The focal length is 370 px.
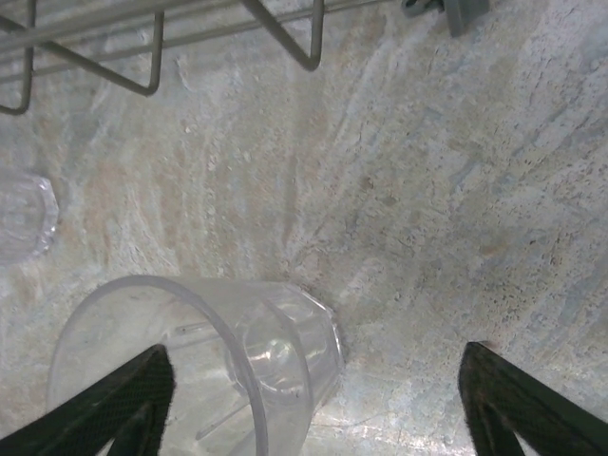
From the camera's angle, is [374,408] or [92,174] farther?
[92,174]

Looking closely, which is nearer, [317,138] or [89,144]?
[317,138]

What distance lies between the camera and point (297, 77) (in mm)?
191

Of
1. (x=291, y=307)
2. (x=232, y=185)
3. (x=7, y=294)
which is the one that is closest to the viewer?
(x=291, y=307)

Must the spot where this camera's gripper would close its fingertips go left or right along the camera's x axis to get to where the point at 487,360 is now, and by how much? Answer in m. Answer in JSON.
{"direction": "right", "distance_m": 0.037}

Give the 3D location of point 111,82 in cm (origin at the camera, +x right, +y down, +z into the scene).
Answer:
(-13.1, -9.8, 24.5)

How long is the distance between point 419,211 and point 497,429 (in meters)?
0.10

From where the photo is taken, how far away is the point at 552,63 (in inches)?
5.77

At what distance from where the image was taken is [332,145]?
18.2 centimetres

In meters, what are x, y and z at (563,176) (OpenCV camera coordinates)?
(0.100, -0.020, 0.143)

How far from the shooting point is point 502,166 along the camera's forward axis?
152 millimetres

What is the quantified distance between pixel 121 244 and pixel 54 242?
0.221 ft

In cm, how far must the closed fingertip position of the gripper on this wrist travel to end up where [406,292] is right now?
8.1

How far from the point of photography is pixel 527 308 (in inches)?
5.72

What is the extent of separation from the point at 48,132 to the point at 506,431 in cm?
32.3

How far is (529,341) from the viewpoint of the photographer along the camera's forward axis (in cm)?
14.5

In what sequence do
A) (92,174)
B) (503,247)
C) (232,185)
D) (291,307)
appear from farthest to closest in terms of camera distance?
(92,174) → (232,185) → (291,307) → (503,247)

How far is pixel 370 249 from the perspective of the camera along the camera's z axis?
0.17m

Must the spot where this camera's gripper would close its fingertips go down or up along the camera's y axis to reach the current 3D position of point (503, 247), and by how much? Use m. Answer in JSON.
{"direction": "up", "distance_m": 0.027}

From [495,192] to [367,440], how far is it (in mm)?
123

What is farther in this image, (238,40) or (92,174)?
(92,174)

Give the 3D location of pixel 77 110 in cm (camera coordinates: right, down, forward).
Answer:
(-16.2, -8.3, 25.9)

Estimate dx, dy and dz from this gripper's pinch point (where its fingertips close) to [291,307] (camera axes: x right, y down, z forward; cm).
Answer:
(-1.0, 0.4, 8.7)

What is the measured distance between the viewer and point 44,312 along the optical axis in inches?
10.33

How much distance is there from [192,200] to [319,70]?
0.329 ft

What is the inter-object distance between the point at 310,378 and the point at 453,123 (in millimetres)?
134

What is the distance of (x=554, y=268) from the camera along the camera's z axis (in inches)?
5.62
